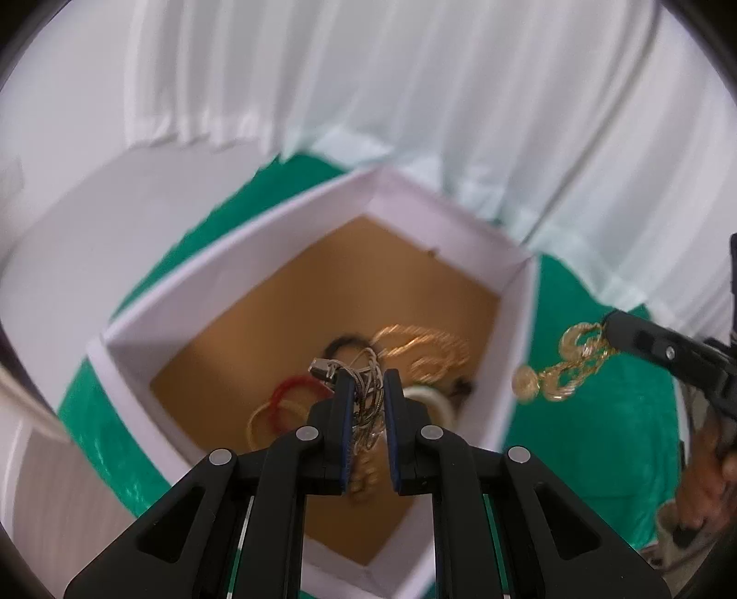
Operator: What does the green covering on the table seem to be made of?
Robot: Fabric
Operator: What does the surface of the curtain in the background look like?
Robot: It hangs in soft vertical folds.
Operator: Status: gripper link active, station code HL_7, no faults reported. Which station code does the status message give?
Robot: The station code is HL_7.
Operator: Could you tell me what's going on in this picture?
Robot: A black gripper holds a tangle of thin strands over a white-sided box with bangles and chain-like jewelry inside, while another gripper on the right holds a gold-colored piece.
Operator: how far is it the green cloth at pixel [576, 452] to the white box at pixel [285, 249]
Robot: Around 19.5 inches.
Operator: quick check: the white box at pixel [285, 249] or the point at pixel [323, 369] closer to cam?
Robot: The point at pixel [323, 369] is closer.
